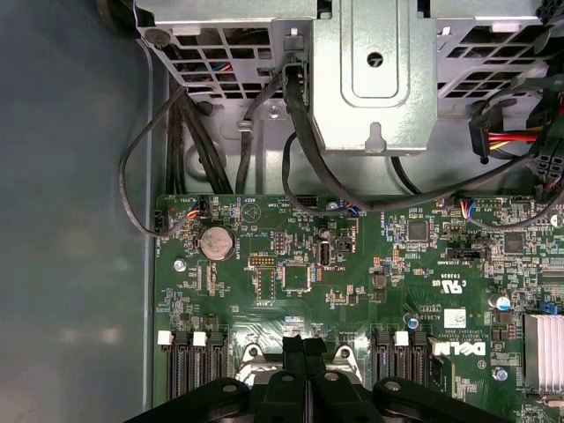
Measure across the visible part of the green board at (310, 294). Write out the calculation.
Real size ≈ 22.6 cm
Edge pixels: (155, 280), (523, 314)
Apparent size = √((523 − 155)² + (314 − 280)²) = 370 px
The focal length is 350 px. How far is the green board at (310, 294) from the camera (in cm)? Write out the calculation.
Depth = focal length × real size / apparent size = 350 × 22.6 / 370 = 21.4 cm
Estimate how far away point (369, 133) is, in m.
0.134
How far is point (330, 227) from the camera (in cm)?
21.4
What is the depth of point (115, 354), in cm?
17.7
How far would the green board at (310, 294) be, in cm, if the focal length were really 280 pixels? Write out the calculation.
Depth = focal length × real size / apparent size = 280 × 22.6 / 370 = 17.1 cm
